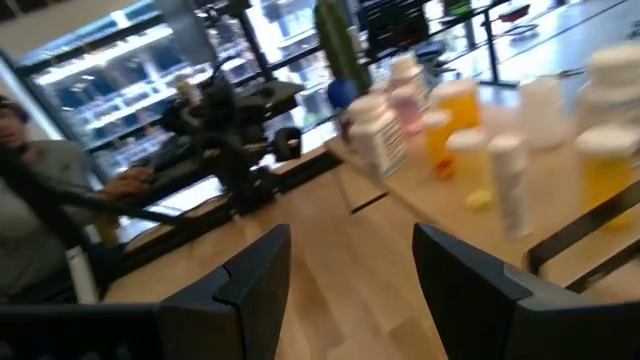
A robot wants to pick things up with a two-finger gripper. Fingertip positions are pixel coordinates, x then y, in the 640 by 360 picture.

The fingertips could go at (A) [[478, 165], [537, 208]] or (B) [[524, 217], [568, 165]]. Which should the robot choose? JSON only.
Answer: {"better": "A", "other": "slips"}

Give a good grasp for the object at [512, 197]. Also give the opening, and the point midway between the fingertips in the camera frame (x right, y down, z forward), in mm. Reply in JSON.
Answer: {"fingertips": [[487, 193], [532, 172]], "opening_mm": 34, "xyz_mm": [120, 1, 211]}

